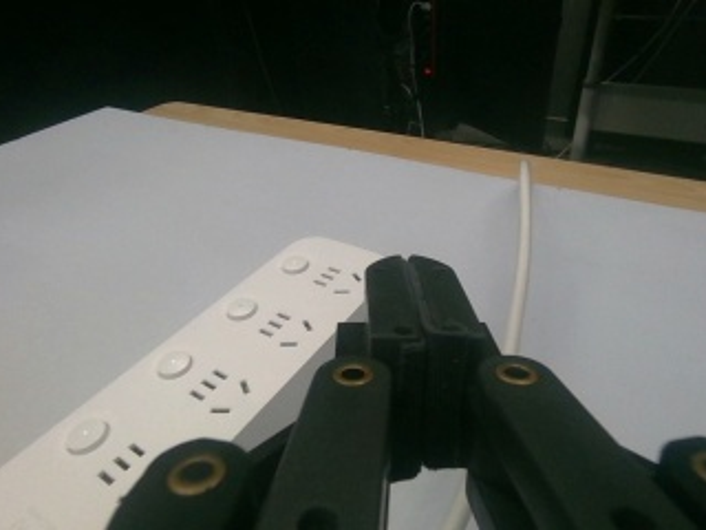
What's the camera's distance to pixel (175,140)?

54.5 cm

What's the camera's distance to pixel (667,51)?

163.6 cm

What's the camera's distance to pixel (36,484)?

16.8 cm

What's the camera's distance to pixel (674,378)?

22.9 cm

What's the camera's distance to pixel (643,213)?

35.3 cm

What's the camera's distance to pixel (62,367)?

25.9 cm

